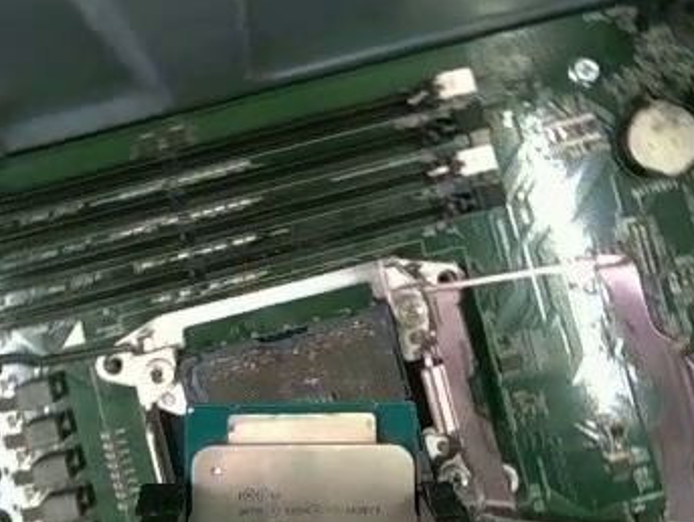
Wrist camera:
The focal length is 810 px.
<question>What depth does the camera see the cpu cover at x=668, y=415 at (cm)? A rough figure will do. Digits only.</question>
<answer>23</answer>
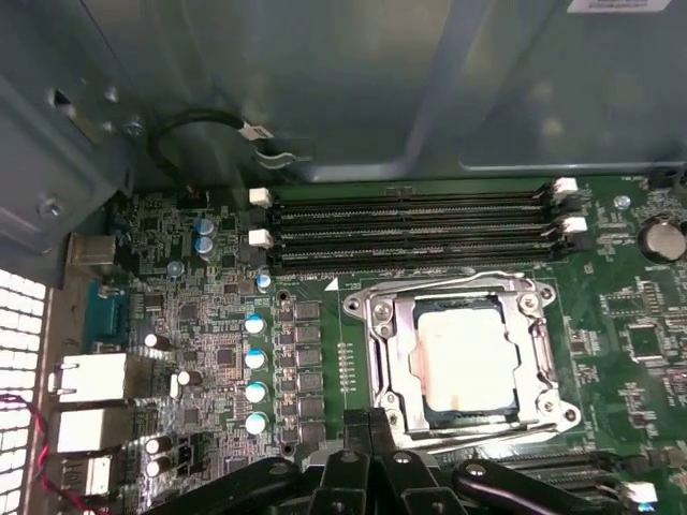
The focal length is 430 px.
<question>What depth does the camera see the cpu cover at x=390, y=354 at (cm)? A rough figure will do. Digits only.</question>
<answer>19</answer>
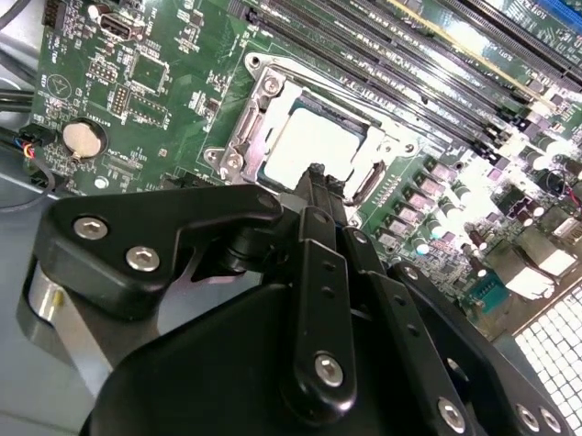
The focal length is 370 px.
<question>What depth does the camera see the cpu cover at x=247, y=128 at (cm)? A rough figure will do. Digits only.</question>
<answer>19</answer>
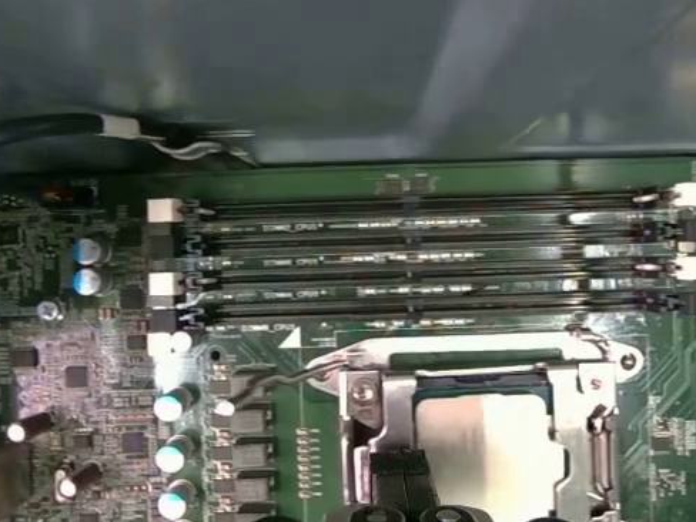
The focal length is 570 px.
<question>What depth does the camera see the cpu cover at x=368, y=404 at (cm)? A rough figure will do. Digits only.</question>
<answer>17</answer>
